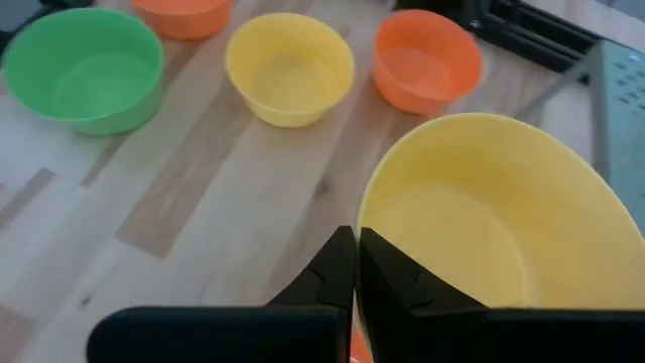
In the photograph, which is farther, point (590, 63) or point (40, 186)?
point (40, 186)

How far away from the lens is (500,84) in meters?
0.396

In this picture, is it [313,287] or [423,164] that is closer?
[313,287]

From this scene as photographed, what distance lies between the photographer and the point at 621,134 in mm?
208

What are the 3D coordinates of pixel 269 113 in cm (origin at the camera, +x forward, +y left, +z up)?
(30.0, 5.1, 6.5)

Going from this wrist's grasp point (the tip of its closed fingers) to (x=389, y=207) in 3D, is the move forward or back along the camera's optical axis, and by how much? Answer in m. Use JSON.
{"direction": "forward", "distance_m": 0.033}

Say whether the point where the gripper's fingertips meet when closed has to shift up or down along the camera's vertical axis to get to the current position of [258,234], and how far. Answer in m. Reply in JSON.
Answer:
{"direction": "down", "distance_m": 0.025}

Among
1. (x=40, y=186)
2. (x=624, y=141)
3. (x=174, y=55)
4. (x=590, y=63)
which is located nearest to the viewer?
(x=624, y=141)

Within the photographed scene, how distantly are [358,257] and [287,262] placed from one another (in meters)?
0.199

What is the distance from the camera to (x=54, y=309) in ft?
0.789

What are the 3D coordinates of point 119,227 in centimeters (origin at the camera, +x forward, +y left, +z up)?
(26.9, 17.0, -3.6)

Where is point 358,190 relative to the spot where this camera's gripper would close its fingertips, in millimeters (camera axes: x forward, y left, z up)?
(206, -22, 13)

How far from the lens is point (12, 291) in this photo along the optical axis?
24.1 centimetres

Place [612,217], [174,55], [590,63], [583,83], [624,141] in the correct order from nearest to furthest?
[612,217]
[624,141]
[590,63]
[174,55]
[583,83]

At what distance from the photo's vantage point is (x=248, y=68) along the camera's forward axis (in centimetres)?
32.8

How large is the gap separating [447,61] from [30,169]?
0.423m

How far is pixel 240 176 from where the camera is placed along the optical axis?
30.2 centimetres

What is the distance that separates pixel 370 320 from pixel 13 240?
30.6cm

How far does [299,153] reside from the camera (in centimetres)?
32.0

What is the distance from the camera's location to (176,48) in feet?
1.129

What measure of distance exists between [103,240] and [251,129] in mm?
158

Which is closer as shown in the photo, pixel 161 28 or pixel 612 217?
pixel 612 217

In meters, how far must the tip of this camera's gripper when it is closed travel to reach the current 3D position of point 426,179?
0.056

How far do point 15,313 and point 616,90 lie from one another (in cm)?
45.4

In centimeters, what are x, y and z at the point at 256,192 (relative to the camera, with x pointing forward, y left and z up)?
(29.9, 6.2, -0.7)

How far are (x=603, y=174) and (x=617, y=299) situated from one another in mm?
114

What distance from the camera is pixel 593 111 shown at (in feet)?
0.745
